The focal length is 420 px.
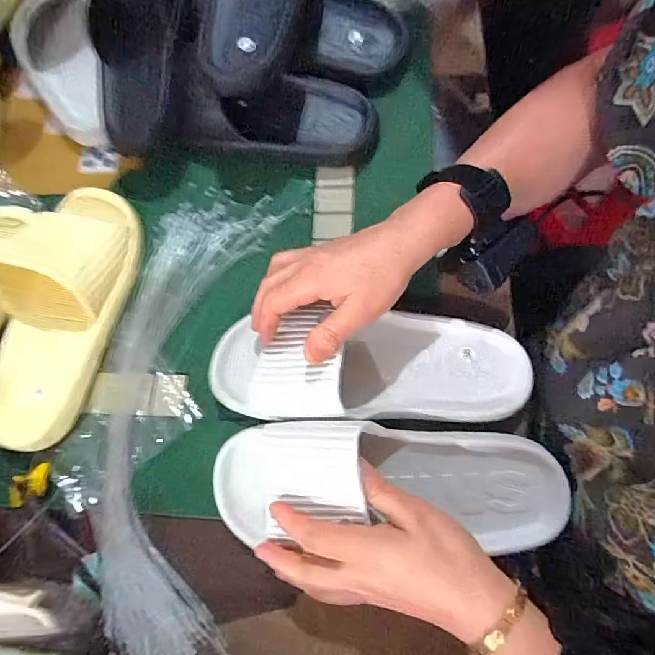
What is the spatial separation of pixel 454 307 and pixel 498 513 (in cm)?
18.3

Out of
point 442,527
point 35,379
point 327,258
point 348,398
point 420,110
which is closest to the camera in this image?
point 442,527

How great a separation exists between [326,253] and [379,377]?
4.59 inches

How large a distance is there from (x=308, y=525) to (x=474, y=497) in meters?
0.131

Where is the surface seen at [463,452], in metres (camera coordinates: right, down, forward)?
(0.107, 0.098, 0.330)

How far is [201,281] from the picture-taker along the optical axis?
41.7 cm

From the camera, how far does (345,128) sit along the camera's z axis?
448 mm

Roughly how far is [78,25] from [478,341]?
1.858 feet

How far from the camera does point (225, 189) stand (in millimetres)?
449

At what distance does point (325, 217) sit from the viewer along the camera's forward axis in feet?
1.438

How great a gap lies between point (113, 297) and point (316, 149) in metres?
0.251

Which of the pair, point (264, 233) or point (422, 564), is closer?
point (422, 564)

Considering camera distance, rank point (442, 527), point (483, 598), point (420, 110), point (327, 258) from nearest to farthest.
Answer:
point (483, 598)
point (442, 527)
point (327, 258)
point (420, 110)

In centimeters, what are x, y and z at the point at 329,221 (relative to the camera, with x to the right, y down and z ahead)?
(0.2, -11.0, 43.7)

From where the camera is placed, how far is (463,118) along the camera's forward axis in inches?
17.89

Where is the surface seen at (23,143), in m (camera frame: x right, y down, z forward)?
(-0.384, -0.233, 0.533)

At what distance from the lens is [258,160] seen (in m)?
0.445

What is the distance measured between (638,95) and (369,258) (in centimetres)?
21.0

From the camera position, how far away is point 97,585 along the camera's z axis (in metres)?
0.337

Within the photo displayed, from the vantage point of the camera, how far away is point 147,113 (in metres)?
0.475

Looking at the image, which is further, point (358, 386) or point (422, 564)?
point (358, 386)

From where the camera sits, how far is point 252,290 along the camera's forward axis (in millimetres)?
418

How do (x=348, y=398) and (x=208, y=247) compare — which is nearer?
(x=348, y=398)
